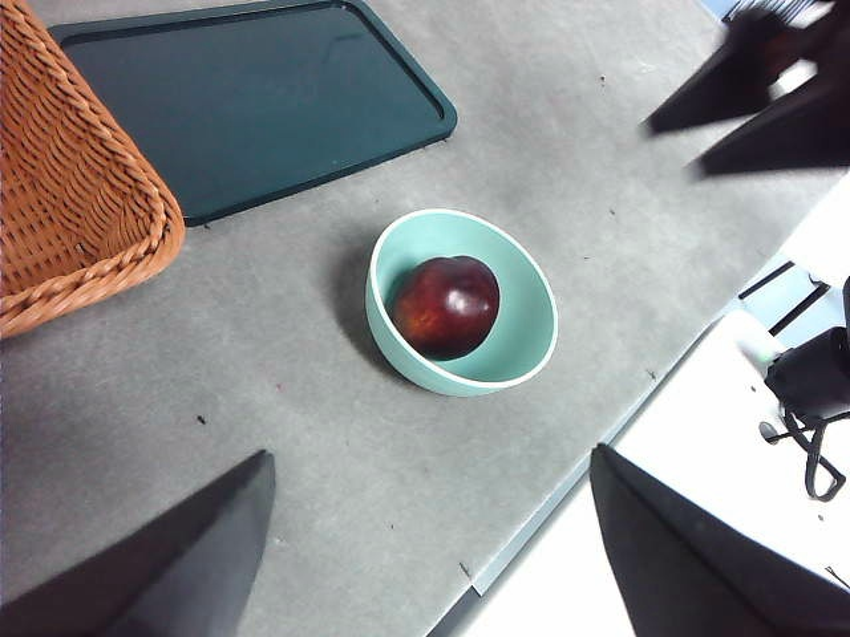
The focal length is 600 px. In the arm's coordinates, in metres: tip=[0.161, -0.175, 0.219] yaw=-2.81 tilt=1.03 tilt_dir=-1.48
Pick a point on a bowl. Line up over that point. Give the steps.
Bowl: pixel (527, 299)
Going straight down, the gripper lands at: (277, 627)
Gap right in the picture ≈ 0.123 m
Gap up in the picture ≈ 0.189 m
Picture right, in the arm's axes = (cos(yaw), sin(yaw)) = (cos(-2.81), sin(-2.81)) = (-0.946, -0.326)
Picture up, in the arm's axes = (-sin(yaw), cos(yaw)) = (0.326, -0.946)
Move = gap right × picture right + gap up × picture up = 0.123 × (-0.946, -0.326) + 0.189 × (0.326, -0.946) = (-0.055, -0.219) m
New position = tip + move = (0.161, -0.175) + (-0.055, -0.219) = (0.106, -0.394) m
Length of the move = √((-0.055)² + (-0.219)²) = 0.226 m
Lined up before the move (within 0.02 m)? 0.226 ≥ 0.02, so no
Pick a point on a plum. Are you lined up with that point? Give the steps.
Plum: pixel (446, 304)
Going straight down, the gripper lands at: (277, 627)
Gap right in the picture ≈ 0.062 m
Gap up in the picture ≈ 0.161 m
Picture right, in the arm's axes = (cos(yaw), sin(yaw)) = (cos(-2.81), sin(-2.81)) = (-0.946, -0.326)
Picture up, in the arm's axes = (-sin(yaw), cos(yaw)) = (0.326, -0.946)
Move = gap right × picture right + gap up × picture up = 0.062 × (-0.946, -0.326) + 0.161 × (0.326, -0.946) = (-0.006, -0.173) m
New position = tip + move = (0.161, -0.175) + (-0.006, -0.173) = (0.155, -0.348) m
Length of the move = √((-0.006)² + (-0.173)²) = 0.173 m
Lined up (within 0.02 m)? 0.173 ≥ 0.02, so no
